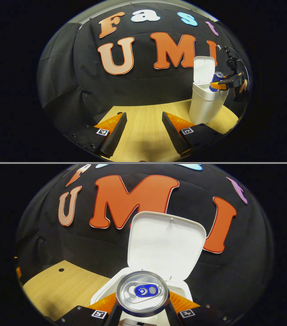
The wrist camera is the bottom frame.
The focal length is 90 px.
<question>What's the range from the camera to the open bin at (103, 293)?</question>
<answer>roughly 0.132 metres</answer>
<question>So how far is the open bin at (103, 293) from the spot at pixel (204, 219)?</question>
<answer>roughly 0.405 metres</answer>
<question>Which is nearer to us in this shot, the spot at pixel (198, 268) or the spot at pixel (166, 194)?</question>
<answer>the spot at pixel (166, 194)</answer>
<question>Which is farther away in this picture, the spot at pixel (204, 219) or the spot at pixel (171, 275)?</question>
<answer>the spot at pixel (204, 219)</answer>
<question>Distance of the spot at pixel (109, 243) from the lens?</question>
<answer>roughly 0.379 metres</answer>
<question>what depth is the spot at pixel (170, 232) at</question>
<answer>roughly 0.197 metres</answer>
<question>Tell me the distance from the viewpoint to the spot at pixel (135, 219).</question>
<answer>roughly 0.209 metres</answer>
